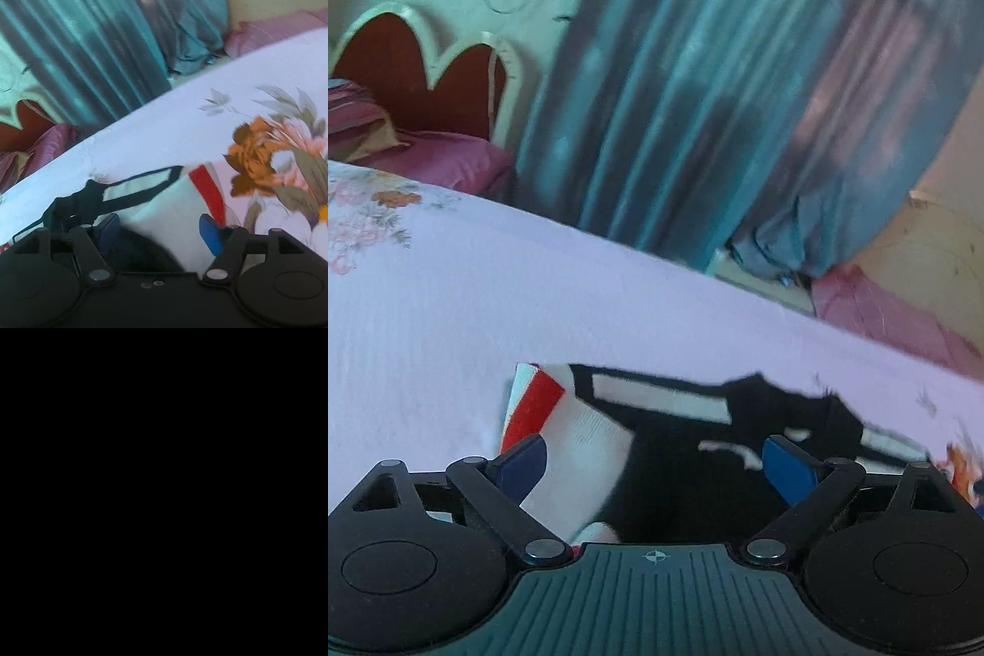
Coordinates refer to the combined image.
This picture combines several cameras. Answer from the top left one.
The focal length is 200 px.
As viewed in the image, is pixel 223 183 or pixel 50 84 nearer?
pixel 223 183

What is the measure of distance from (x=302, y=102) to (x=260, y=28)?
1.220 meters

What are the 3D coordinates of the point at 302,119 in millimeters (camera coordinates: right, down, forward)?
(177, -58, 205)

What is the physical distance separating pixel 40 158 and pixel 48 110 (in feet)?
1.289

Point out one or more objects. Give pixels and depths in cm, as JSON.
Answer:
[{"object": "big orange flowers", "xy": [257, 149], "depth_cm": 21.5}]

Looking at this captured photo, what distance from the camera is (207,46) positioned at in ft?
3.615

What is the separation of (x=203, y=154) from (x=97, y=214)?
16.7cm

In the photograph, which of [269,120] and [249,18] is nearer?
[269,120]

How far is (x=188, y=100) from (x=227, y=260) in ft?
1.010

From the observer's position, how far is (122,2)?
0.907m

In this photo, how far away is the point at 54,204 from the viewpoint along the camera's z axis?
32.9cm

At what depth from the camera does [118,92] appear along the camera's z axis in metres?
1.354

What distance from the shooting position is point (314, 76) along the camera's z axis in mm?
228

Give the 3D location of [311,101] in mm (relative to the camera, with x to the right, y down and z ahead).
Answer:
(204, -88, 210)

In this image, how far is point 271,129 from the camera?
0.221 metres

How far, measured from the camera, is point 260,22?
104.7cm

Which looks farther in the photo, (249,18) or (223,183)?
(249,18)

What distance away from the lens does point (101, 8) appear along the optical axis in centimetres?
93.1
